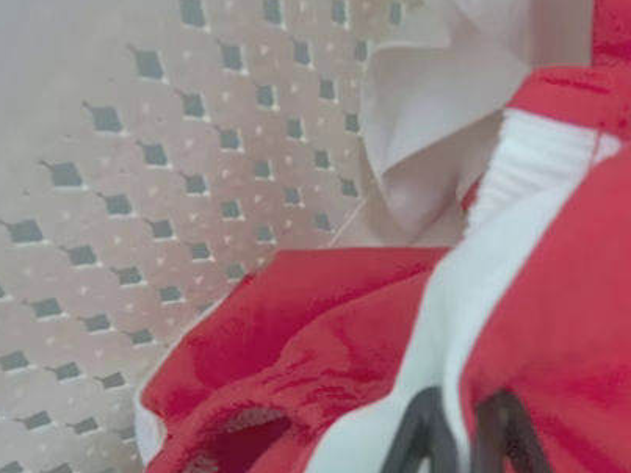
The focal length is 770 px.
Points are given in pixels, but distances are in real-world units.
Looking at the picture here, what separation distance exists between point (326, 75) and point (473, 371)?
10.5 cm

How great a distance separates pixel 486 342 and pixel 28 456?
0.122 meters

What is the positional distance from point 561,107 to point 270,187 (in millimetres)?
102

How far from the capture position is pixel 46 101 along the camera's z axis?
0.461 ft

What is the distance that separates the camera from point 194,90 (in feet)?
0.533

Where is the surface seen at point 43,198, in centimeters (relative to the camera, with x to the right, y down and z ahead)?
(-4.8, -0.7, 15.1)

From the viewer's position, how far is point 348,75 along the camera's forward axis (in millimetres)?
187

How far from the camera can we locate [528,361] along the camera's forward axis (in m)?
0.097

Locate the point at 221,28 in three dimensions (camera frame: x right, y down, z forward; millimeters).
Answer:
(-17, -40, 157)

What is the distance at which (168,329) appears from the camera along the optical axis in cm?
19.7

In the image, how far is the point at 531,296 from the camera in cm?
9.4

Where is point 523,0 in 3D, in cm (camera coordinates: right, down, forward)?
(4.6, -5.2, 16.7)

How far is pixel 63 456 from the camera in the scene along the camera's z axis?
0.608ft

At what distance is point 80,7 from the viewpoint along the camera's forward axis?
13.4cm

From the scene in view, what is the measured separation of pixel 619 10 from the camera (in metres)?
0.122

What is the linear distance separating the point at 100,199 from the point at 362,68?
0.220ft

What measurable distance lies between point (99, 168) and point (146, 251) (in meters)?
0.028
